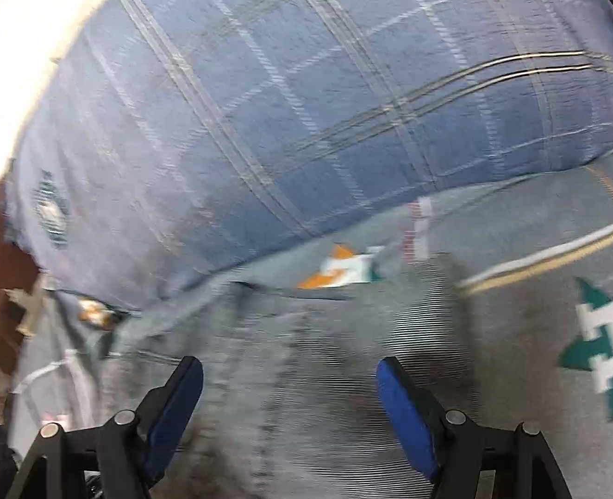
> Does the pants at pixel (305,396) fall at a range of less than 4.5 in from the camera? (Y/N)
N.
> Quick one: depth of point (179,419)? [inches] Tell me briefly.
About 3.1 in from the camera.
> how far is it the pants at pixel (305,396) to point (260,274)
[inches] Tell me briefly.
Just about 6.6 in.
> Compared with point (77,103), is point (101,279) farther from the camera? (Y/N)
Y.
